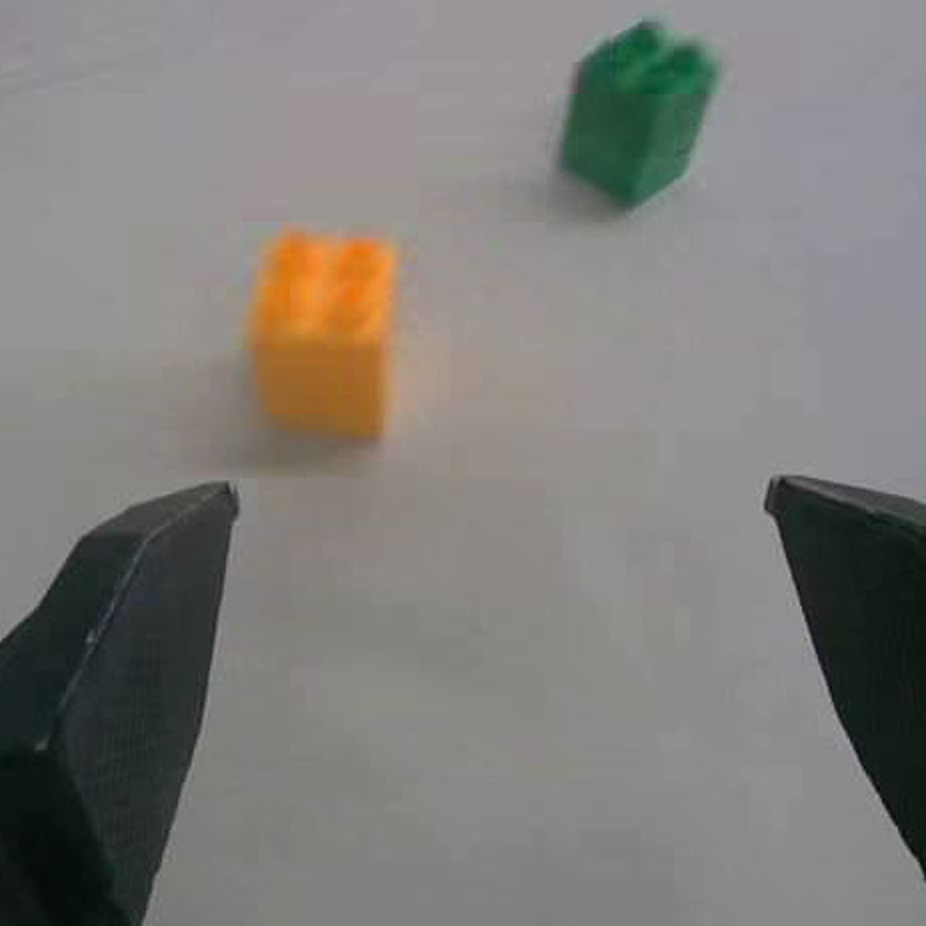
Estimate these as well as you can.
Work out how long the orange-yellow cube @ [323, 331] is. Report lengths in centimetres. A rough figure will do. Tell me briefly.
My estimate is 4 cm.
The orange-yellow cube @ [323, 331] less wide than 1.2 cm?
no
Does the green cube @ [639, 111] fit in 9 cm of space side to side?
yes
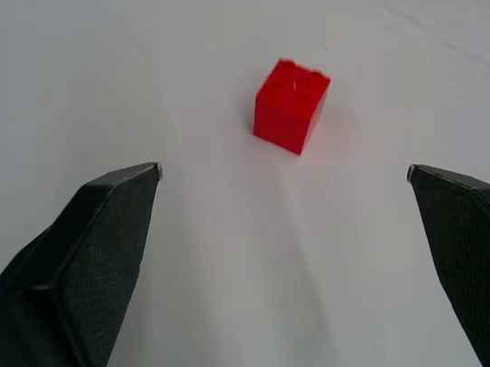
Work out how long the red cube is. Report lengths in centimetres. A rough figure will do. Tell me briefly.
My estimate is 5 cm.
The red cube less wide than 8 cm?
yes
